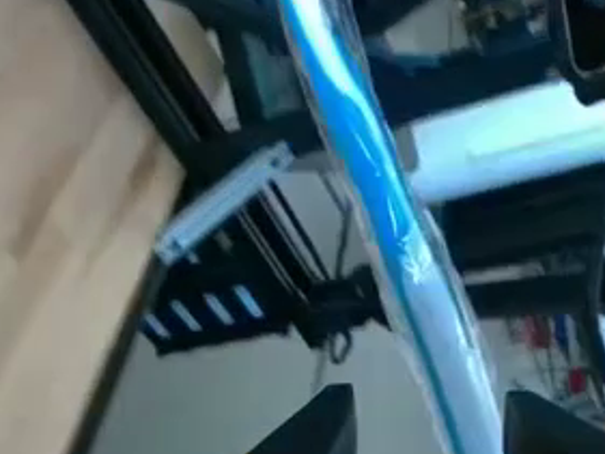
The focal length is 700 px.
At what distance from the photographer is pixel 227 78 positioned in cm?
80.5

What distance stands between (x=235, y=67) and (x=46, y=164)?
1.028ft

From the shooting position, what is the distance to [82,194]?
54.8 centimetres

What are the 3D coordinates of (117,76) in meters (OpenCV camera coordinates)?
(-0.156, -0.127, 0.628)

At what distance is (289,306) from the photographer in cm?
79.1

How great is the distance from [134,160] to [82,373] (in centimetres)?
20.0

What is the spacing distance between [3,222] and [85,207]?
0.265ft

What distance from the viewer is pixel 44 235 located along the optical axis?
502 mm

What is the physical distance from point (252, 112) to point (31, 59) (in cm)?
27.9

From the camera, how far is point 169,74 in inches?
26.84

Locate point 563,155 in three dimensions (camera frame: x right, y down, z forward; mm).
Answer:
(1535, -418, 4028)

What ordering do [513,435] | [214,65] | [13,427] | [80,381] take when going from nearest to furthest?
[513,435] → [13,427] → [80,381] → [214,65]

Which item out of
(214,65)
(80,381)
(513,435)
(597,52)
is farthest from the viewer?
(214,65)

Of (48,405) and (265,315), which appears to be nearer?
(48,405)

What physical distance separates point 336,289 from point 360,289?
1.20 inches

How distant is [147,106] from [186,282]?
0.204 meters

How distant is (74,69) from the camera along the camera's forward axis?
579 millimetres

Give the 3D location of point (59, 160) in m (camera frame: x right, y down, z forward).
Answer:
(-0.177, -0.047, 0.536)

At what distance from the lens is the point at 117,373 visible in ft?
1.731

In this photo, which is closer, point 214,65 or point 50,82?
point 50,82

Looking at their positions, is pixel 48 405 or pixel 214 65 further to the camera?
pixel 214 65

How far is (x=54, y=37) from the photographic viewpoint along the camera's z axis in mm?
568

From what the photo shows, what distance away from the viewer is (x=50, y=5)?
57.3cm
